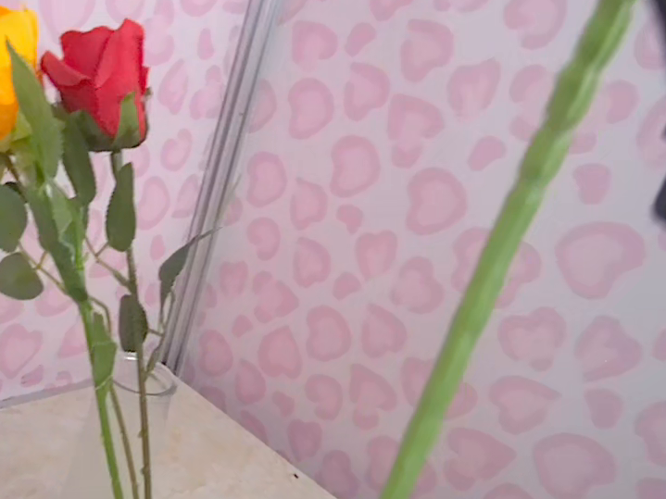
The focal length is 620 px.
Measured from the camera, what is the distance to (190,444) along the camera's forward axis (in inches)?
30.74

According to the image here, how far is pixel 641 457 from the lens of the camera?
733mm

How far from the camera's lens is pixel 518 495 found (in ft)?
2.559

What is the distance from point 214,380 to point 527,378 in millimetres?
430

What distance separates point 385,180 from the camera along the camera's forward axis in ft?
2.751

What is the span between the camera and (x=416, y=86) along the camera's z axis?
2.691 feet

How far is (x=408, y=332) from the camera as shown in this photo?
0.833 metres

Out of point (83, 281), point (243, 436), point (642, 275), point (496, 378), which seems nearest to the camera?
point (83, 281)

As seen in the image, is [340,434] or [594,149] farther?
[340,434]

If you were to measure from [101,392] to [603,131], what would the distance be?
0.605 metres

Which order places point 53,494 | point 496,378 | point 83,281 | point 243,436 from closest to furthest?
point 83,281 → point 53,494 → point 496,378 → point 243,436

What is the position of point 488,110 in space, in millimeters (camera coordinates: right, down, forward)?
(149, -134, 786)

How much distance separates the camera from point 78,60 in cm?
29.4

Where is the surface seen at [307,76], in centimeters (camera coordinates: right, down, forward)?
(-4.4, -21.0, 88.1)

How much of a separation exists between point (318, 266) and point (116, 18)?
392mm

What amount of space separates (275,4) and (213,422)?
532 millimetres

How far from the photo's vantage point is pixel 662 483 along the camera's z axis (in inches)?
28.51

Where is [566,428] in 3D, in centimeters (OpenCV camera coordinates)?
(22.9, 18.1, 76.0)

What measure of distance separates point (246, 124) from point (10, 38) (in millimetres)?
639

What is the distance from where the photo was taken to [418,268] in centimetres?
82.5

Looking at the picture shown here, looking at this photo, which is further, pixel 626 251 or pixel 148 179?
pixel 148 179

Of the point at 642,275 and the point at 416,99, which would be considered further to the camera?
the point at 416,99

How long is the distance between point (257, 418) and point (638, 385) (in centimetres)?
45.2
